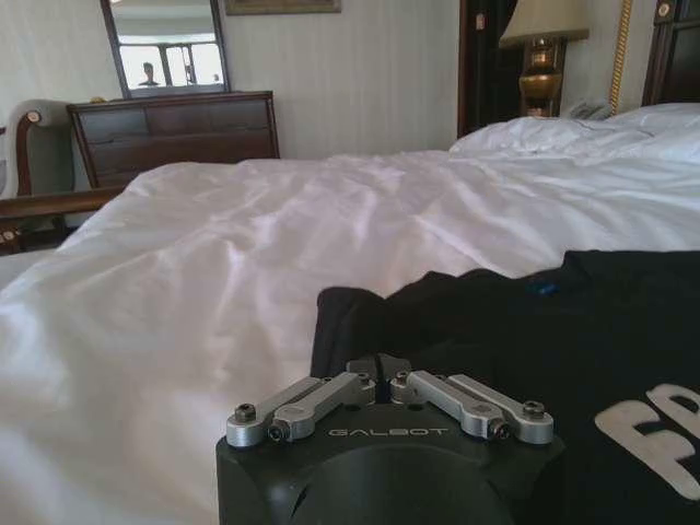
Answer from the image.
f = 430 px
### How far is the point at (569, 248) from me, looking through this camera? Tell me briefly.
Depth: 18 inches.

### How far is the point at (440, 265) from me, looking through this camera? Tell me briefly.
Depth: 17 inches.

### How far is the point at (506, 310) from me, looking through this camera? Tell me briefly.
Depth: 12 inches.

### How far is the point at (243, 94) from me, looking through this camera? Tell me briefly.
Depth: 103 inches.

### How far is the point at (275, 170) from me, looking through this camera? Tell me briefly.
Depth: 44 inches.

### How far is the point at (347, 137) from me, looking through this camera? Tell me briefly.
Depth: 132 inches.

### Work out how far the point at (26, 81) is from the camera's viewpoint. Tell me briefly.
Depth: 104 inches.

